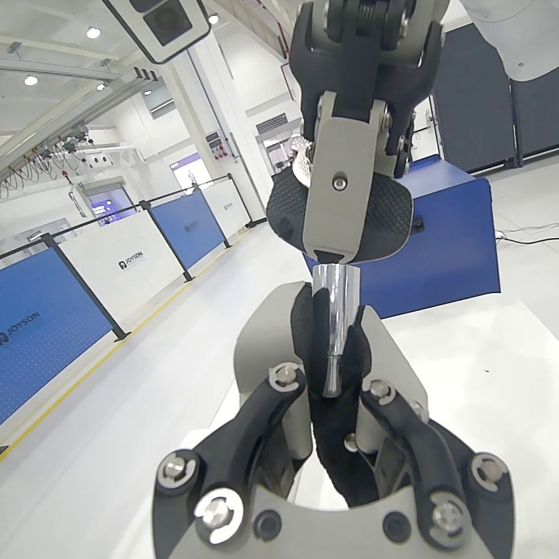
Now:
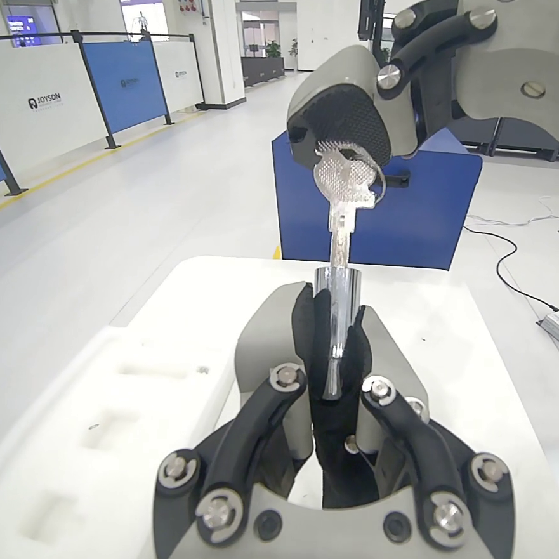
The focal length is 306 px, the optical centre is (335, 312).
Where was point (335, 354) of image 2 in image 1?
moved
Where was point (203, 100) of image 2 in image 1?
[251, 219]
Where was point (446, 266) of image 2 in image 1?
[496, 288]
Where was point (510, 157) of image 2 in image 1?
[541, 160]
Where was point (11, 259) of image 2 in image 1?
[125, 392]
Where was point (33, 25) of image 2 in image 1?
[112, 205]
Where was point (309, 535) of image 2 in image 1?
on the gripper
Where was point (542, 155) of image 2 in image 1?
out of view
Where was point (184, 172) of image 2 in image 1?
[247, 281]
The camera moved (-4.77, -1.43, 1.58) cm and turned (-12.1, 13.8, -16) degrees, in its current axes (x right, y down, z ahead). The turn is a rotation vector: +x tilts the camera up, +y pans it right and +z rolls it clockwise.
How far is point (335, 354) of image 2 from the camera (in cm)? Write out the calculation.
Match in image 1: it moved, so can't triangulate
Estimated depth ≈ 11.3 cm
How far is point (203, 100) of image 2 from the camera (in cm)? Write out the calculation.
Match in image 1: (251, 219)
Lens distortion: too large to triangulate
Estimated depth ≈ 554.5 cm
